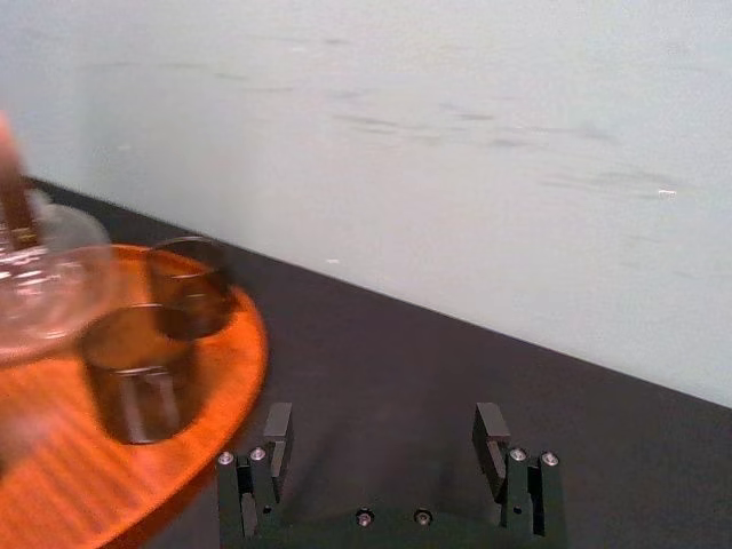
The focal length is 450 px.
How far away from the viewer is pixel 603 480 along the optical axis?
289mm

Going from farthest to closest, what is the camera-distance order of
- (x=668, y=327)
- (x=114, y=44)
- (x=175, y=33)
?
(x=114, y=44) > (x=175, y=33) > (x=668, y=327)

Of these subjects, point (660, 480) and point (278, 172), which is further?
point (278, 172)

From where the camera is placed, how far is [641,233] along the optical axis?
346 millimetres

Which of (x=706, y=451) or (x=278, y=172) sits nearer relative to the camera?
(x=706, y=451)

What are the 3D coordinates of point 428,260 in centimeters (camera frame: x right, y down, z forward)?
(5.8, -2.1, 43.4)

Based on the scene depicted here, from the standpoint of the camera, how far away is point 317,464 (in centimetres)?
27.7

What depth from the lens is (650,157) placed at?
0.324 m

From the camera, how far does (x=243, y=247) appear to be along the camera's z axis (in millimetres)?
528

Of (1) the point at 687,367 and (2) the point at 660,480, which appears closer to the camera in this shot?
(2) the point at 660,480

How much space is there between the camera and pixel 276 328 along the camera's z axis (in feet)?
1.293

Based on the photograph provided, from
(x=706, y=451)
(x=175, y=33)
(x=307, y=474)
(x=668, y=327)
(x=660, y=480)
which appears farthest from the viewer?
(x=175, y=33)

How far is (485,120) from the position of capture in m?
0.362

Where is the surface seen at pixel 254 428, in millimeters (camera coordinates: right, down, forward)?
(-75, 97, 297)

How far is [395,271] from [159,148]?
1.034 feet

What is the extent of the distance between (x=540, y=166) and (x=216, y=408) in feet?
0.996

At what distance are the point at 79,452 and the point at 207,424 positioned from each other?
0.072 meters

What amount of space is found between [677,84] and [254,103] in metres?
0.356

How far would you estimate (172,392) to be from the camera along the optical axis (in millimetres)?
266

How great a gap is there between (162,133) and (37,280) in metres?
0.273

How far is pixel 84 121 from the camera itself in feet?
1.833

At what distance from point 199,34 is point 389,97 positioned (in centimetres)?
21.1

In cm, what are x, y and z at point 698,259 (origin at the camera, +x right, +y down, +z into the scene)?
(24.9, -1.7, 33.7)
